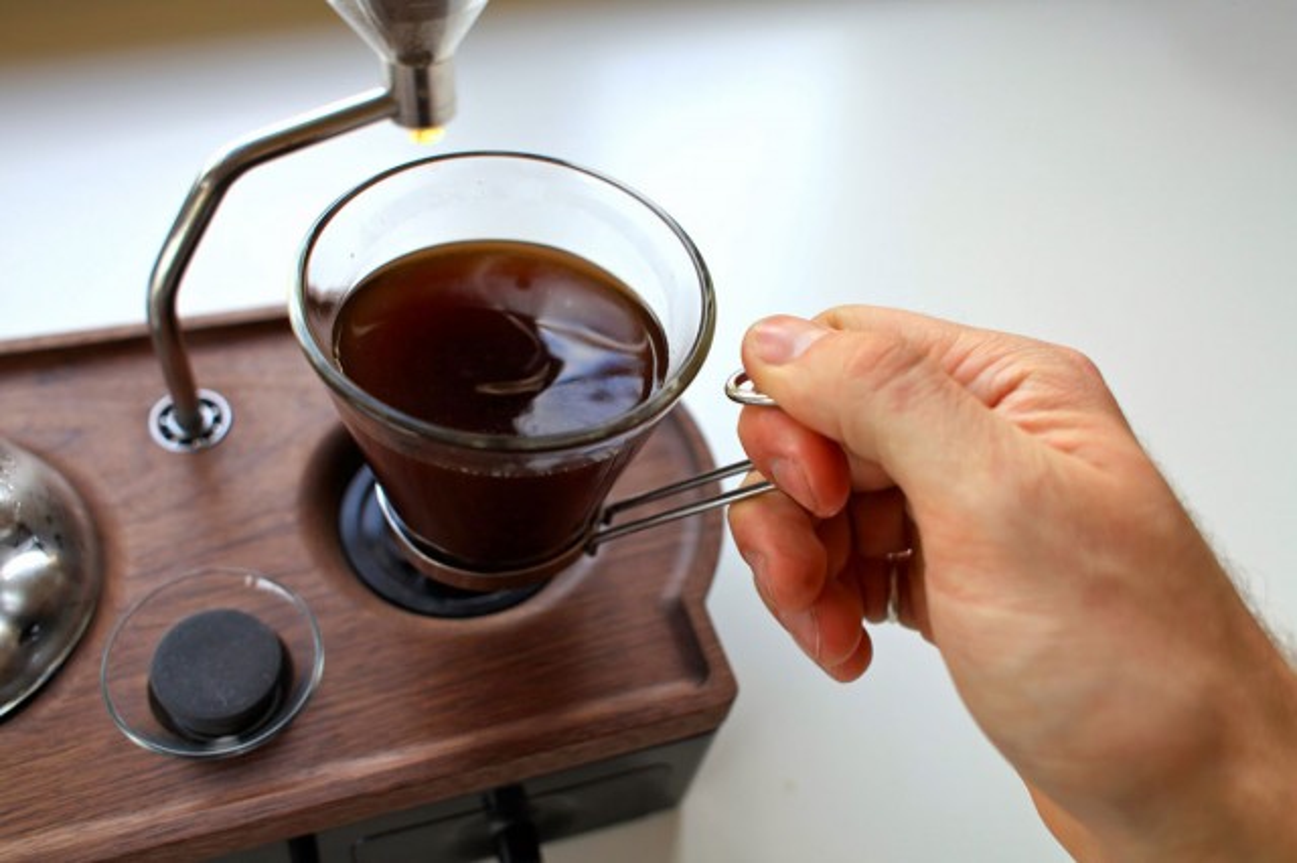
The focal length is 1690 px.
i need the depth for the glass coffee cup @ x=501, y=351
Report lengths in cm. It's 36.7 centimetres away.
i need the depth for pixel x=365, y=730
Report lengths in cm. It's 36.0 centimetres away.
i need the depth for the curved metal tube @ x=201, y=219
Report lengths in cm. It's 36.8 centimetres away.
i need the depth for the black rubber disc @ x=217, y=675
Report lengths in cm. It's 35.6 centimetres away.
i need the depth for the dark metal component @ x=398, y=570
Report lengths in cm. It's 39.4 centimetres away.
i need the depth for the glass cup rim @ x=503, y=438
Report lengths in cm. It's 32.4 centimetres away.
